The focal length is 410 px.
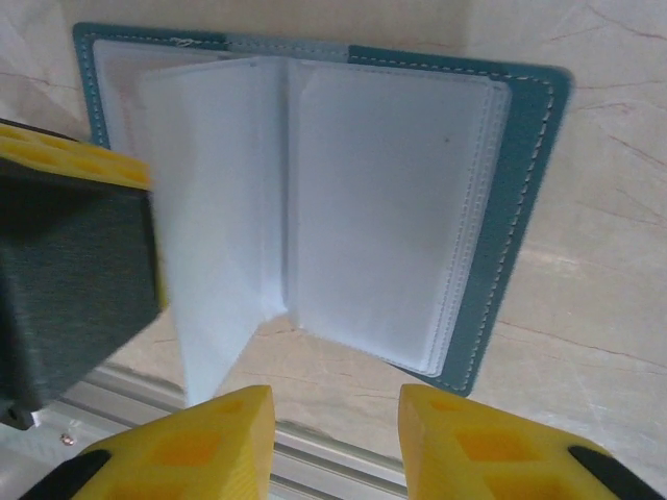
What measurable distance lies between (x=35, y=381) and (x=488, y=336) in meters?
0.137

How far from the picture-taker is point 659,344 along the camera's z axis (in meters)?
0.135

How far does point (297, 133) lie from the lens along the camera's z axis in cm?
13.0

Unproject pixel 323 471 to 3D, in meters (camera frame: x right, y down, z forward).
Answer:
(-0.003, 0.118, 0.219)

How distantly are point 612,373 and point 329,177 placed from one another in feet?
0.399

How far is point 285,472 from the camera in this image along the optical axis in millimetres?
230

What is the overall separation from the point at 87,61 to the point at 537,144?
155 mm

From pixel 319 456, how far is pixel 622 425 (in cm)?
13.8

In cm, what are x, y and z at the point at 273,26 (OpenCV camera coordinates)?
(-1.7, -6.9, 12.4)

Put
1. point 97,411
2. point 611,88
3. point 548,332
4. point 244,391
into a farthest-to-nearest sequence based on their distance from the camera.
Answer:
point 97,411, point 548,332, point 611,88, point 244,391

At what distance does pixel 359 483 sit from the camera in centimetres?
21.3

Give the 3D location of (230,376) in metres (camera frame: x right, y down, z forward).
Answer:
(-0.049, 0.063, 0.205)

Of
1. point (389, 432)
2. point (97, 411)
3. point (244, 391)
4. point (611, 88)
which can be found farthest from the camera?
point (97, 411)

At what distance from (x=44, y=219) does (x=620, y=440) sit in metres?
0.201

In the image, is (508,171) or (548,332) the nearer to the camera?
(508,171)

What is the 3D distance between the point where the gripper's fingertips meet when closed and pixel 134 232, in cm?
6.1

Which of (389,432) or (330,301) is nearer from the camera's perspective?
(330,301)

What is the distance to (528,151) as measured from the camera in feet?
0.381

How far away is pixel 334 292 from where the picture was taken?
0.157 metres

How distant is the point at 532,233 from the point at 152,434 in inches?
4.69

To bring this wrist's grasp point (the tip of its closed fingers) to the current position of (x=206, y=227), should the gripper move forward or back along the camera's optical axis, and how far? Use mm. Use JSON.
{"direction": "forward", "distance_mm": 27}

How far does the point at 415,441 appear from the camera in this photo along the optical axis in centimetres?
7.6

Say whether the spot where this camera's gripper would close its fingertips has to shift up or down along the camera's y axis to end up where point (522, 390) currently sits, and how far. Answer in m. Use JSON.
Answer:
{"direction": "down", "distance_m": 0.019}

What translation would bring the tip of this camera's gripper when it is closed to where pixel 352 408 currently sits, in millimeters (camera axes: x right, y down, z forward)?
(10, 39, 98)

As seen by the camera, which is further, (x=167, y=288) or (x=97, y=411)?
(x=97, y=411)

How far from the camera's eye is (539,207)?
0.126 meters

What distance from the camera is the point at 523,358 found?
0.499 ft
